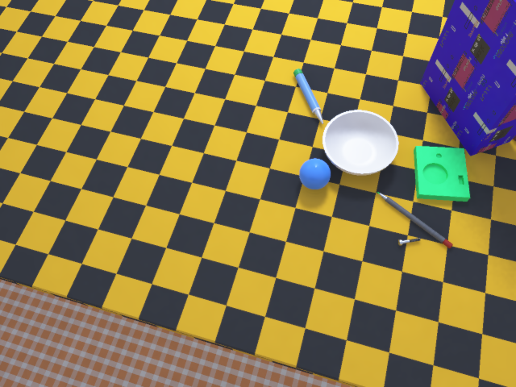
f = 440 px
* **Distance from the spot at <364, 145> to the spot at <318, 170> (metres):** 0.103
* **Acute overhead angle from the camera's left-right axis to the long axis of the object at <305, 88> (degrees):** 71
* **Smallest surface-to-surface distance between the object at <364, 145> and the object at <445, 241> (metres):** 0.026
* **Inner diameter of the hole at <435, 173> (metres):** 0.033
